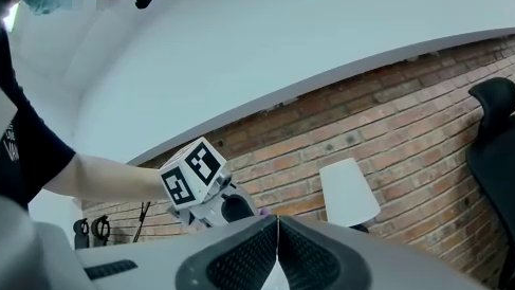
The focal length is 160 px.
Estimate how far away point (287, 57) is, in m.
0.565
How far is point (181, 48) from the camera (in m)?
0.793
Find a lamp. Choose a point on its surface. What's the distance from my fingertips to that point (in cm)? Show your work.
Where the fingertips would meet: at (267, 214), depth ≈ 10.7 cm
Lamp: at (347, 193), depth ≈ 39.8 cm
Ahead = object depth - fingertip depth = 39.8 - 10.7 = 29.1 cm
Right of the fingertips ≈ 19.6 cm
Down from the fingertips ≈ 9.3 cm
Total distance = √(ahead² + right² + down²) = √(29.1² + 19.6² + 9.3²) = 36.3 cm
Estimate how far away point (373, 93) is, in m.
0.582
